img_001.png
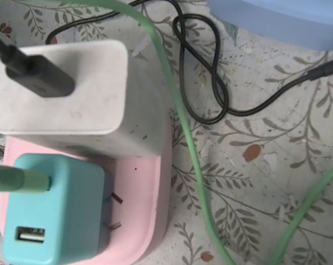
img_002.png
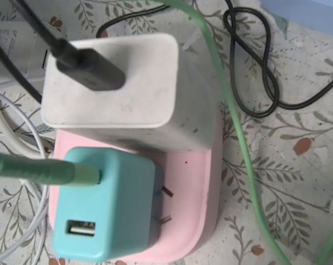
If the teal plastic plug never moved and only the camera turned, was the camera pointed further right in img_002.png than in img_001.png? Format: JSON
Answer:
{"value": "no"}
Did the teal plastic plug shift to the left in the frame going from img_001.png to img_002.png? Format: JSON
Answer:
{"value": "no"}
